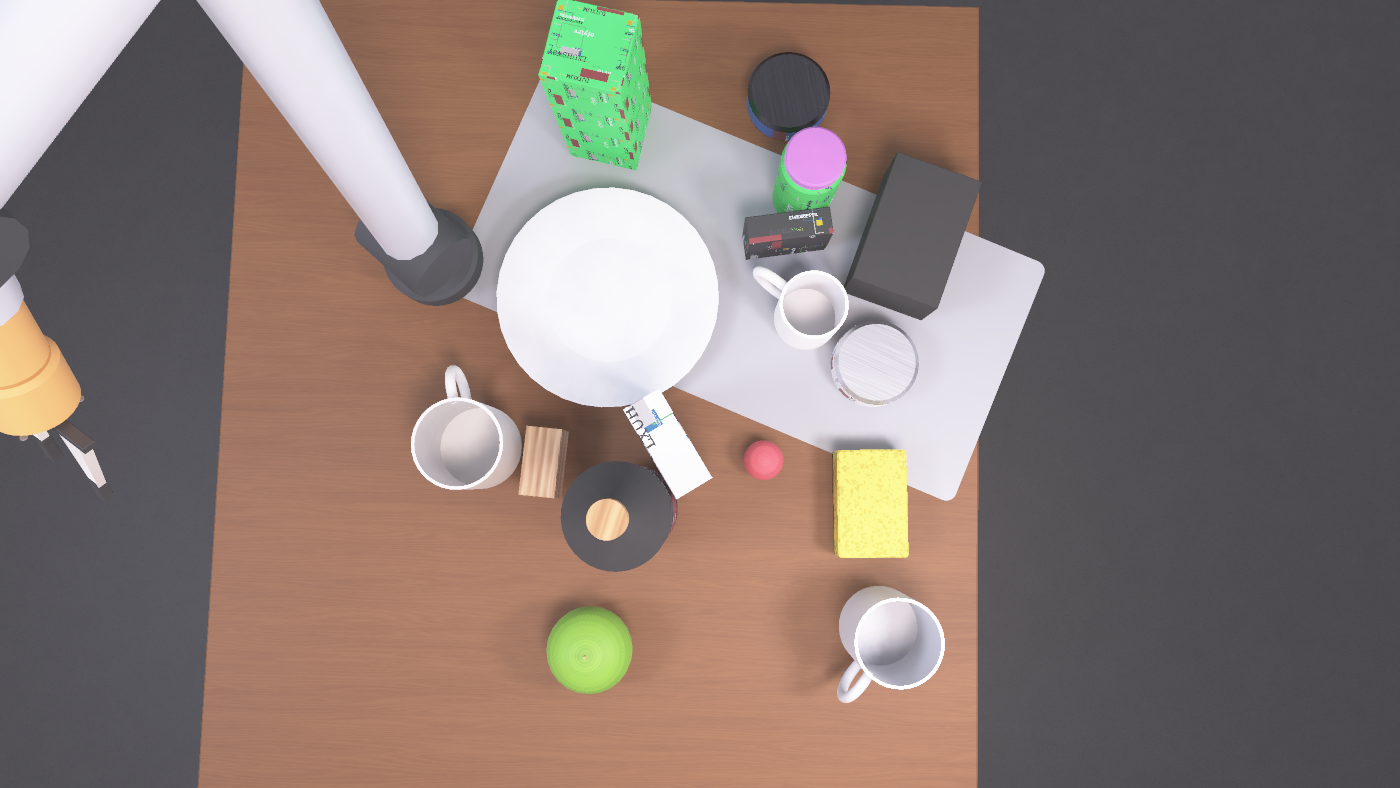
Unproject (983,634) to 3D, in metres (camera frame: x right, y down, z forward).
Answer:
(0.523, 0.443, 1.929)

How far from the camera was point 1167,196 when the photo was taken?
199.7cm

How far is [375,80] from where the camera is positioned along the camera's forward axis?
3.626ft

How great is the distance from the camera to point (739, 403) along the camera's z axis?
1075 millimetres

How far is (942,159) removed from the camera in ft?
3.60

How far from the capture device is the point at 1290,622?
192.9 centimetres

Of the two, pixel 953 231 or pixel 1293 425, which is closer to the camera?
pixel 953 231

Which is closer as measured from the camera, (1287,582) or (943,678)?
(943,678)

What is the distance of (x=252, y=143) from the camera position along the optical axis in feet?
3.61

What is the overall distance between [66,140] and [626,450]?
1578mm

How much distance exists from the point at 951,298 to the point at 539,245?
1.406 ft

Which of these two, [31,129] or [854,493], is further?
[854,493]

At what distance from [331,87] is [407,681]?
2.079 feet

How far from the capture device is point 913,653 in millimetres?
1033

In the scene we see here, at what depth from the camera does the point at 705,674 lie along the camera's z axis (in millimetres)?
1053

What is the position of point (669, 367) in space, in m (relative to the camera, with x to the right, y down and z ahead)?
(-0.031, -0.027, 1.061)

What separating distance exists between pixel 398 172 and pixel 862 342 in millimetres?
476

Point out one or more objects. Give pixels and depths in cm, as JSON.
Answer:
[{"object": "block", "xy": [543, 462], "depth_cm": 101.9}, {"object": "mug", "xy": [888, 641], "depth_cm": 105.1}]
